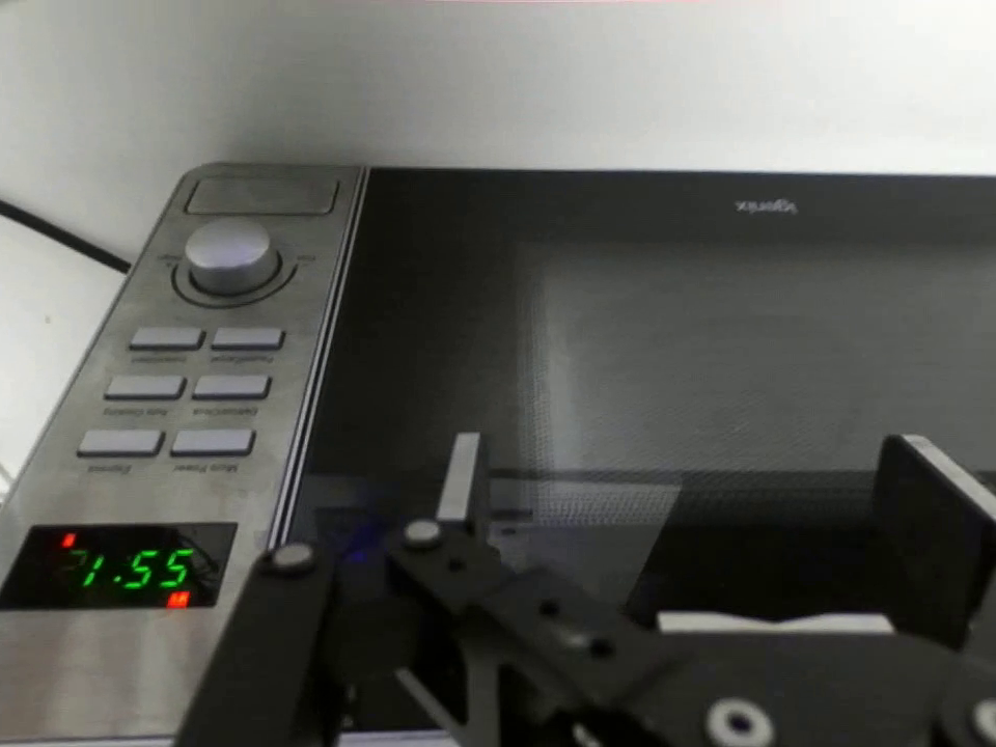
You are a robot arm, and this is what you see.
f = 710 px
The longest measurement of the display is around 0.054m.
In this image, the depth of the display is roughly 0.190m.
